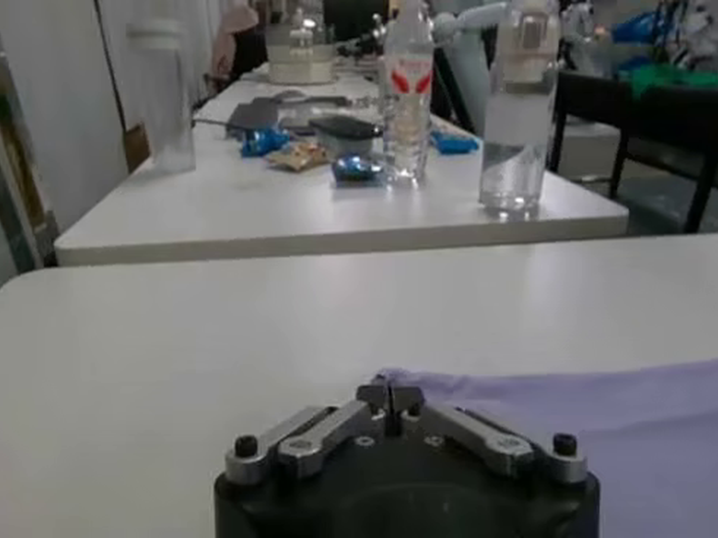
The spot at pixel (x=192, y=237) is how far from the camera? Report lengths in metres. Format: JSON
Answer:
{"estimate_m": 0.462}
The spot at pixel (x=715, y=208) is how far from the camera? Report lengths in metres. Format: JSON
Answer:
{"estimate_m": 2.896}
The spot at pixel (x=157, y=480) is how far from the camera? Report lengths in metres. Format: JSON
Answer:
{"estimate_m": 0.209}
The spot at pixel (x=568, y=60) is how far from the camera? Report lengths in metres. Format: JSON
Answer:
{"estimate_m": 5.423}
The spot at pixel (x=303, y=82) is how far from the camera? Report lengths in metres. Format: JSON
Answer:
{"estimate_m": 1.871}
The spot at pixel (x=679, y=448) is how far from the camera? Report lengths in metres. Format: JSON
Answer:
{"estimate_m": 0.224}
